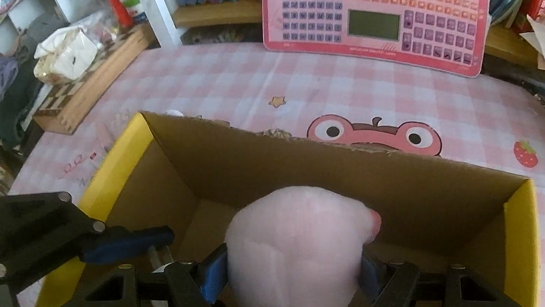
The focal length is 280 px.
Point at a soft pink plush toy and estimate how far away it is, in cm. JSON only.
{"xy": [294, 246], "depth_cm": 10.3}
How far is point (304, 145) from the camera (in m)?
0.140
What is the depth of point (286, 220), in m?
0.108
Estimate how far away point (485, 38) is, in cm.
27.0
